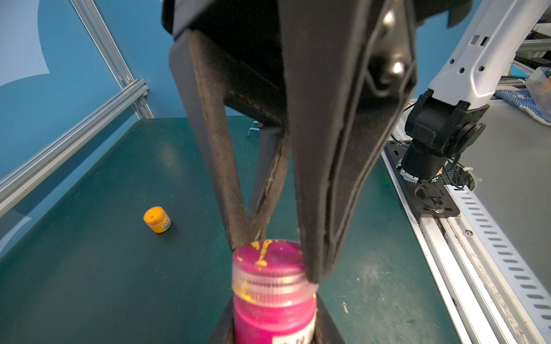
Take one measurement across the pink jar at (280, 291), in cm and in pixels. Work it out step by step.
True size ≈ 3.0 cm
Opposite edges: (233, 291), (316, 291)
Size in pixels = 316 - 233 = 83 px
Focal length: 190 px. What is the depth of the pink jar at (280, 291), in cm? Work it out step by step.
Distance from the camera = focal length · true size / size in pixels = 190 · 3.0 / 83 = 6.9 cm
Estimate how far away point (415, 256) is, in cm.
29.5
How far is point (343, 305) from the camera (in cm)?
25.6
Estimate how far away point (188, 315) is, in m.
0.259
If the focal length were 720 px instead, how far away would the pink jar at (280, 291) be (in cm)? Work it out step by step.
Distance from the camera = focal length · true size / size in pixels = 720 · 3.0 / 83 = 26.0 cm
